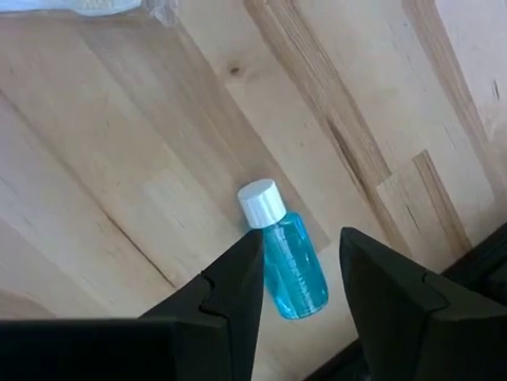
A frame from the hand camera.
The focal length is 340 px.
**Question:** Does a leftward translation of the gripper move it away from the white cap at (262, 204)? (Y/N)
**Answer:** N

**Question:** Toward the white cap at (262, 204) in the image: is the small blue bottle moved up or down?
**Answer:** up

